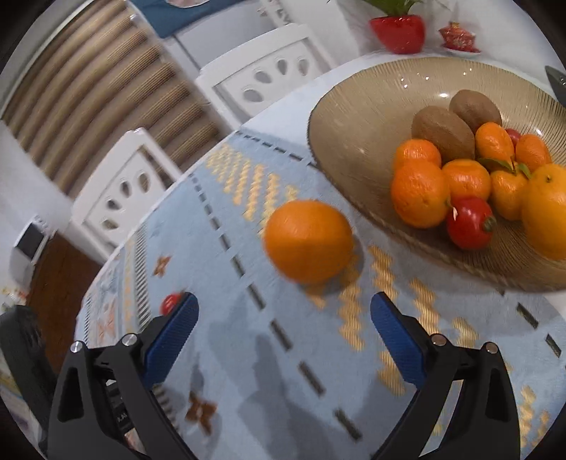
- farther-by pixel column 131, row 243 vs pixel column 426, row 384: 33.2 centimeters.
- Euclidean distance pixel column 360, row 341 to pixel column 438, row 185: 10.3 centimeters.
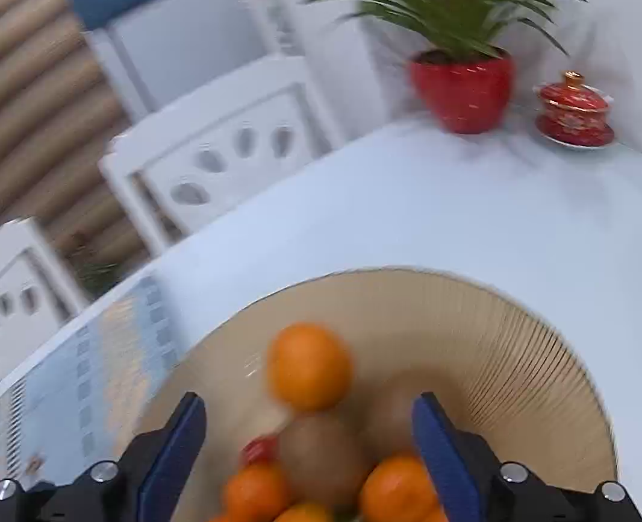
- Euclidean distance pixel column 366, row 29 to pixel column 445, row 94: 17.1 centimeters.
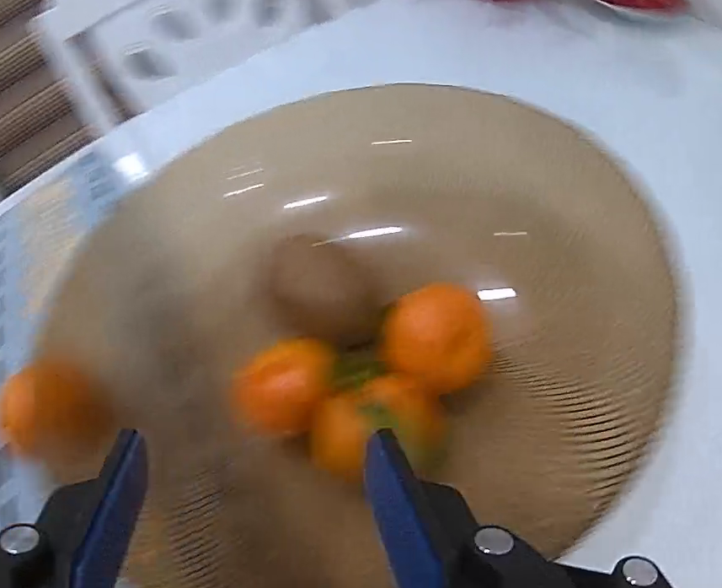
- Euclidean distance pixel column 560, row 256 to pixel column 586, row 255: 1.5 centimeters.
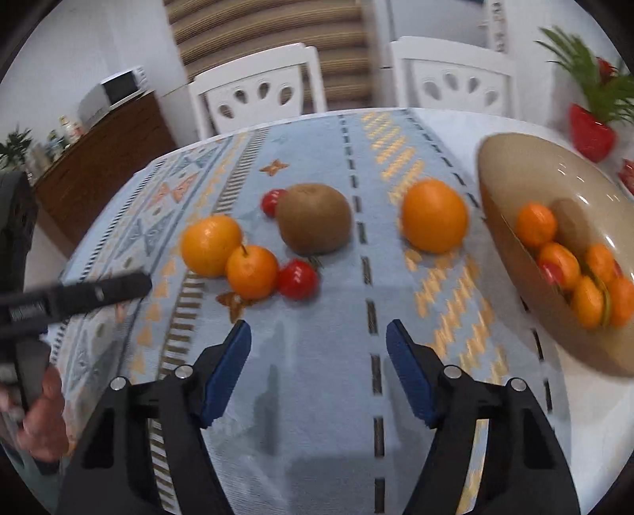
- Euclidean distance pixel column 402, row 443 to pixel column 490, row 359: 7.8 centimeters.
